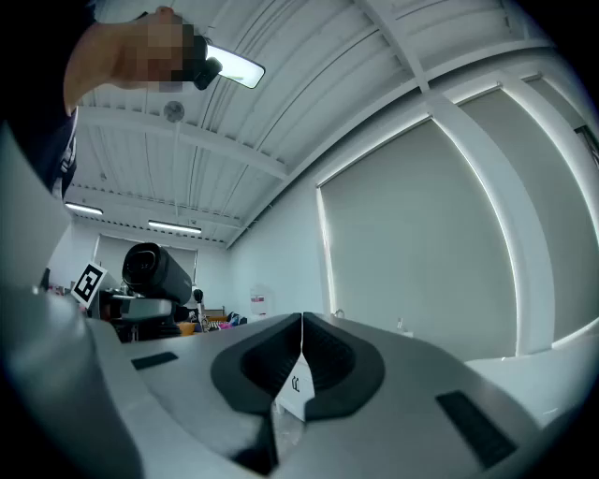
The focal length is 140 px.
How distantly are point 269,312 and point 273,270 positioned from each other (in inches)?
27.72

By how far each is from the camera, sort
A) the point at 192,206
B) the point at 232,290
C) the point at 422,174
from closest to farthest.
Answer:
the point at 422,174
the point at 192,206
the point at 232,290

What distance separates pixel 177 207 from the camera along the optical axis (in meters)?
2.438

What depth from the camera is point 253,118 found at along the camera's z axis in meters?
1.287

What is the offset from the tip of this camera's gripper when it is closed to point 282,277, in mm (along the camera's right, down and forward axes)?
(-267, 507, 1945)

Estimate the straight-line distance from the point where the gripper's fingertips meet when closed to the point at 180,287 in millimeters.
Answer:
186

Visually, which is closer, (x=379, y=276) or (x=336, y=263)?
(x=379, y=276)

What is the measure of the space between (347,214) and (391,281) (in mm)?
848

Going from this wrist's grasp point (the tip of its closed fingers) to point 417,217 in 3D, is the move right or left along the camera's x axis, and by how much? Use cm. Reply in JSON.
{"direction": "right", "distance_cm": 101.9}

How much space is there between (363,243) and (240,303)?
10.823ft

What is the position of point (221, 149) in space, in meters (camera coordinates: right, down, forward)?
(-0.967, -1.107, 1.419)

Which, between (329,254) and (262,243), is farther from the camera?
(262,243)

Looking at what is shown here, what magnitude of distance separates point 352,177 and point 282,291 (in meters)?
1.818

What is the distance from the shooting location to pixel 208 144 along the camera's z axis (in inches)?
51.75

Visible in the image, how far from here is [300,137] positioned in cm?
160.8

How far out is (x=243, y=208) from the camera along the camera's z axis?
9.751ft

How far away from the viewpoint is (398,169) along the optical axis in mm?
1180

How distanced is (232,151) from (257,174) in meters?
0.663

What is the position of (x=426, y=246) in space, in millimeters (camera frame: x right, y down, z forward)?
(1021, 55, 925)

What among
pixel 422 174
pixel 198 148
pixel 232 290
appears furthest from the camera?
pixel 232 290

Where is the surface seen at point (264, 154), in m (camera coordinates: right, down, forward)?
(-0.509, -1.198, 1.782)

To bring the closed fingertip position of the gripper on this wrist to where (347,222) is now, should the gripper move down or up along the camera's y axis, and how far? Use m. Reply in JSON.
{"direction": "up", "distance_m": 0.254}

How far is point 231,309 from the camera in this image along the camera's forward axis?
376.4cm

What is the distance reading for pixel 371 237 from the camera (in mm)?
1318

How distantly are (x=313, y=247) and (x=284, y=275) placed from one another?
0.679 metres

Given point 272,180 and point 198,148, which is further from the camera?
point 272,180

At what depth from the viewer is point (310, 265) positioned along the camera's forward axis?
166.1 cm
